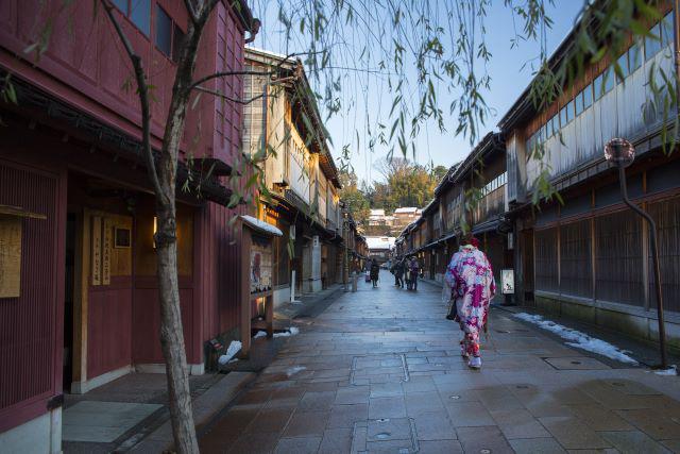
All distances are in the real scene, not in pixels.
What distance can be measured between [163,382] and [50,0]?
495 cm

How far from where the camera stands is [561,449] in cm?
436

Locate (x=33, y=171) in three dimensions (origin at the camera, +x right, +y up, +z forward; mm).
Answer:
(-2552, 460, 4383)

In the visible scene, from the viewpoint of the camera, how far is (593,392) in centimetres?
612

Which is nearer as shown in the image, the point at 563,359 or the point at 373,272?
the point at 563,359

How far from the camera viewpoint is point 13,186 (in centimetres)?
416

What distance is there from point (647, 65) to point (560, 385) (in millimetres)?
6261

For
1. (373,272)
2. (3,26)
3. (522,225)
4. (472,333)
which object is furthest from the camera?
(373,272)

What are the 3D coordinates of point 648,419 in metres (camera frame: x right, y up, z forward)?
(2.98, -1.86, 5.08)

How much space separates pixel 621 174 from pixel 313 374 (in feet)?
17.3

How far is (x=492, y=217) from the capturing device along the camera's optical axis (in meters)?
22.5

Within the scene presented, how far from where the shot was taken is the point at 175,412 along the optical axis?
10.3 feet

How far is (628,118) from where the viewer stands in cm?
1032

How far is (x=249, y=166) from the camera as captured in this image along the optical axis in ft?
10.0

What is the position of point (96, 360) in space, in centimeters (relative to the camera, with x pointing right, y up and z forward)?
(-320, -176, 692)

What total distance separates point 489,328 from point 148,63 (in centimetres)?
935

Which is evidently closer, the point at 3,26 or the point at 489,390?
the point at 3,26

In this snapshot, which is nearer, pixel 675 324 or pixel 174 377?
pixel 174 377

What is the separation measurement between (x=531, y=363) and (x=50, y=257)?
21.8ft

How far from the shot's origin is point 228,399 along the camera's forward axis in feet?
21.6

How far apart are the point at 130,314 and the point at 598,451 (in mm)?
6357

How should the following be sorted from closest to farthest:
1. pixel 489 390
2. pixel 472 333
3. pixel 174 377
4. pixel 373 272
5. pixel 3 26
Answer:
pixel 174 377
pixel 3 26
pixel 489 390
pixel 472 333
pixel 373 272

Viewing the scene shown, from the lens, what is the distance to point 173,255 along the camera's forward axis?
10.6 feet
